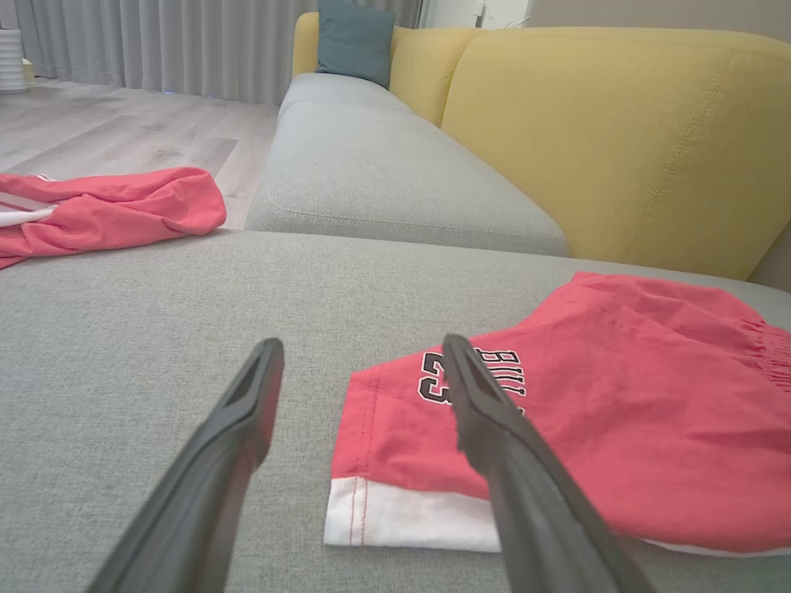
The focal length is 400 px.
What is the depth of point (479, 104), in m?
1.20
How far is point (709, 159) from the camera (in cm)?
56.3
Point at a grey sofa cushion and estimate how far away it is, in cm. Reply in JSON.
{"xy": [29, 388], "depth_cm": 22.4}
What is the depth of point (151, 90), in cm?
324.3
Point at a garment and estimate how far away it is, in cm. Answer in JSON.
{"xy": [114, 211], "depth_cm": 36.1}
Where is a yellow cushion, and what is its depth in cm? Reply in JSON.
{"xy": [659, 130], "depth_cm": 58.8}
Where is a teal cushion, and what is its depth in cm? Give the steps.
Position in the image: (355, 25)
Opposite edges: (318, 40), (390, 46)
Size in the image = √((390 - 318)² + (46 - 40)²) = 72 px
Real size ≈ 43.4 cm
Distance from the camera = focal length · real size / size in the image = 400 · 43.4 / 72 = 241.1 cm
